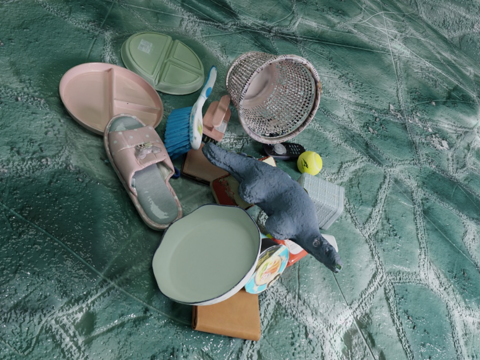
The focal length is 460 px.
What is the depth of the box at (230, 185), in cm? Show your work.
Opposite edges: (213, 195), (276, 166)
Real span ~ 15.6 cm
Span in the image = sqrt((276 - 213)**2 + (195 - 166)**2) = 69 px
Distance = focal length * real span / span in the image = 460 * 15.6 / 69 = 104.0 cm
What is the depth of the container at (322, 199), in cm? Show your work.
Opposite edges: (303, 173), (328, 228)
Real span ~ 14.5 cm
Span in the image = sqrt((328 - 303)**2 + (228 - 173)**2) = 60 px
Distance = focal length * real span / span in the image = 460 * 14.5 / 60 = 111.2 cm
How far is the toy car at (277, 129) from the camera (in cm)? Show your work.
Opposite edges: (264, 131), (289, 131)
Real span ~ 6.9 cm
Span in the image = 289 - 264 = 25 px
Distance = focal length * real span / span in the image = 460 * 6.9 / 25 = 127.0 cm
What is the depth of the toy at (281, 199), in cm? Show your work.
Opposite edges: (205, 143), (340, 269)
Real span ~ 37.0 cm
Span in the image = sqrt((340 - 205)**2 + (269 - 143)**2) = 185 px
Distance = focal length * real span / span in the image = 460 * 37.0 / 185 = 92.0 cm
